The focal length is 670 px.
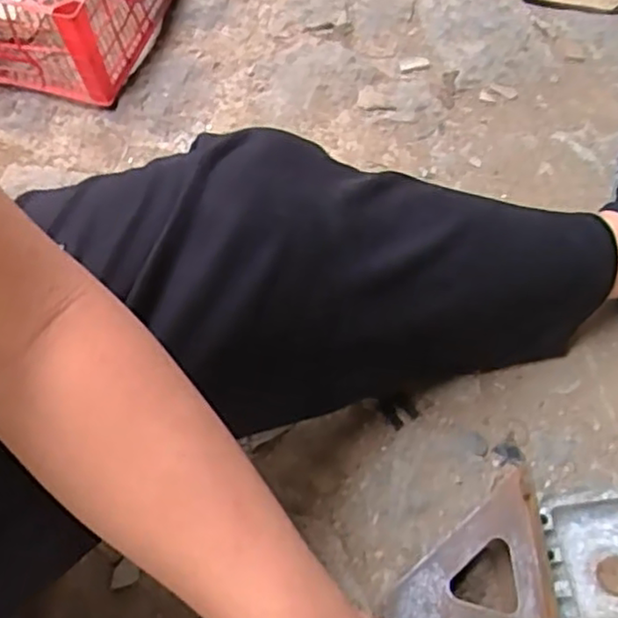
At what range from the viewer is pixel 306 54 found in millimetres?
898

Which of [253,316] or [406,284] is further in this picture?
[406,284]

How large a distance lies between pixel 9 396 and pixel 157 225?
169 mm

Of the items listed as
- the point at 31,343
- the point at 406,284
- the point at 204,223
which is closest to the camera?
the point at 31,343

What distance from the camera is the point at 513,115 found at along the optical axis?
856 millimetres

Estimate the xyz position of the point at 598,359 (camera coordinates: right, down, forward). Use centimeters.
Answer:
(30.7, 5.3, 71.9)

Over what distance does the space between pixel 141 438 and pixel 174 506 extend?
0.036 m

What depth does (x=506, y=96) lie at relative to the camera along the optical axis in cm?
86.6

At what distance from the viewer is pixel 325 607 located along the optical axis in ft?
1.156

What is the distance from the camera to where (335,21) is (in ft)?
3.030

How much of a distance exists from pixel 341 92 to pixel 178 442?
2.132 feet

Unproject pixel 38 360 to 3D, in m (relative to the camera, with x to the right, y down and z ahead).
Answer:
(-0.122, 0.023, 0.307)

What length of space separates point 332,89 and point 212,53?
183 millimetres

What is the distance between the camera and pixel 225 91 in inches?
34.55

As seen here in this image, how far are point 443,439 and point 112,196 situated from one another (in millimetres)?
403

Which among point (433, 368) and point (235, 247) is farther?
point (433, 368)

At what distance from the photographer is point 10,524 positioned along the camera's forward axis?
1.274ft

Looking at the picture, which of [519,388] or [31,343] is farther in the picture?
[519,388]

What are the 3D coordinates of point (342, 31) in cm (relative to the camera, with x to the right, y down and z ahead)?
(4.8, -39.3, 92.0)

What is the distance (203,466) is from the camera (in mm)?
337

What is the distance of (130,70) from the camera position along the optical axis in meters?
0.889

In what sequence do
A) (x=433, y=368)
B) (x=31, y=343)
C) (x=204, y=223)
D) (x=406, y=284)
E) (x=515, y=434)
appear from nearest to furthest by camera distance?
(x=31, y=343) → (x=204, y=223) → (x=406, y=284) → (x=433, y=368) → (x=515, y=434)

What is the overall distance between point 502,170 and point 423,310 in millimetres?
342
